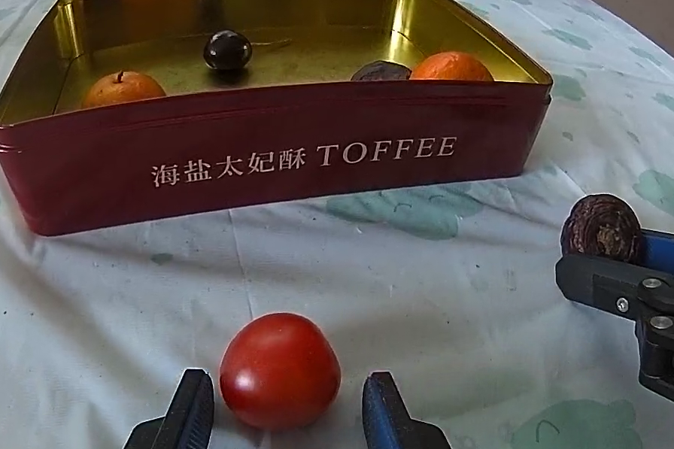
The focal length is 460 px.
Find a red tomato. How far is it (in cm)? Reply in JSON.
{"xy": [280, 369], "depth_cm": 11.0}
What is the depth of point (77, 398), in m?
0.12
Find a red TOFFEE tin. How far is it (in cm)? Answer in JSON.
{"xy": [283, 159], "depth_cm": 16.9}
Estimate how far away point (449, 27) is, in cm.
24.7
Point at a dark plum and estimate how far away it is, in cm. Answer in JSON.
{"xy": [227, 51], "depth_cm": 24.1}
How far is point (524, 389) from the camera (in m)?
0.13
